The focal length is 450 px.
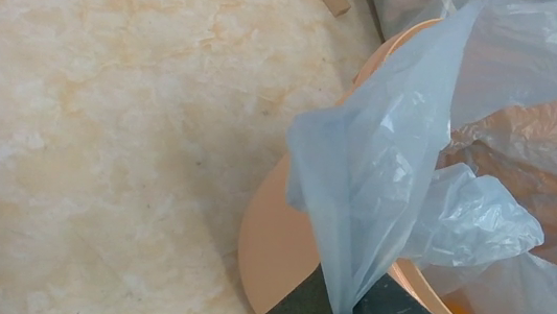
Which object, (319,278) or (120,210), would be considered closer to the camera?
(319,278)

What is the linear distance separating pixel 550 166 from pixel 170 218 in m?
0.316

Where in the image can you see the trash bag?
[392,145]

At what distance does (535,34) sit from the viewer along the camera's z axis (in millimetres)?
209

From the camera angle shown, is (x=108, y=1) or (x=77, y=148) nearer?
(x=77, y=148)

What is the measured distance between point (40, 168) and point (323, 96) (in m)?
0.304

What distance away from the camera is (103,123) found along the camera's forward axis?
0.433m

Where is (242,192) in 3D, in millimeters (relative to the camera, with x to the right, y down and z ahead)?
(-34, 36, 461)

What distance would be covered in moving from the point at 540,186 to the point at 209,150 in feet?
0.999

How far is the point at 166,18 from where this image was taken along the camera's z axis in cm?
50.6

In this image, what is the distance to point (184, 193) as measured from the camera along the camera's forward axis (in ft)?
1.431

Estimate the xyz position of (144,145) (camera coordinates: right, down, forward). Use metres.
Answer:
(-0.120, -0.010, 0.440)

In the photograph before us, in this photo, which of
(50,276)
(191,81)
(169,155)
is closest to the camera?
(50,276)

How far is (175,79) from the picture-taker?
48.1 centimetres

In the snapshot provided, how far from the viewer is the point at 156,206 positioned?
0.421m

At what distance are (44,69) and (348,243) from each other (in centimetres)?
40.1

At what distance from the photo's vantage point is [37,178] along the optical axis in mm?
392

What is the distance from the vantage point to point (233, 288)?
41.8 cm
